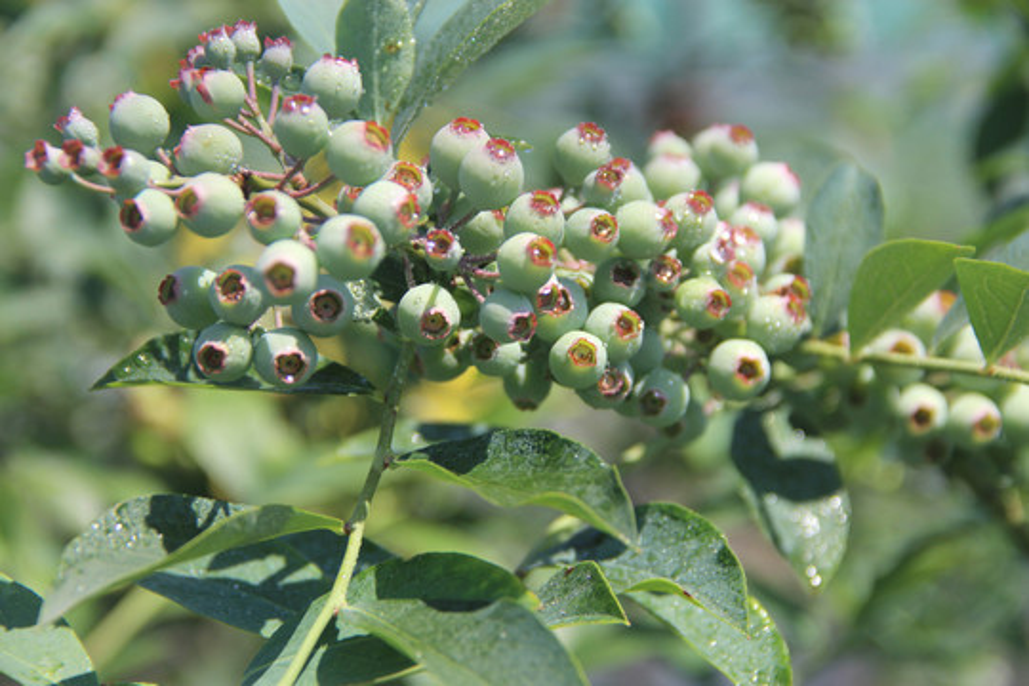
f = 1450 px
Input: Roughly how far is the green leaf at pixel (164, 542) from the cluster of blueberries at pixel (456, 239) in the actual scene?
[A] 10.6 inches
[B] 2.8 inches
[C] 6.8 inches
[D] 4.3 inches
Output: [B] 2.8 inches
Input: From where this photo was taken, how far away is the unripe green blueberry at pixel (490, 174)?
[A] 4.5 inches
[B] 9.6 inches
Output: [B] 9.6 inches
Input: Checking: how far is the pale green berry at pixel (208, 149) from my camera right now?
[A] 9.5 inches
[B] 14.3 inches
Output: [A] 9.5 inches
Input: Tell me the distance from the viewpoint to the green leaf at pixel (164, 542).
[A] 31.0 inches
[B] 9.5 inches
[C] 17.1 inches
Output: [B] 9.5 inches
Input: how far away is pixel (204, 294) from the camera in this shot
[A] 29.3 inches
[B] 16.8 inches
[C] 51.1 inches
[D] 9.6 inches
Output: [D] 9.6 inches
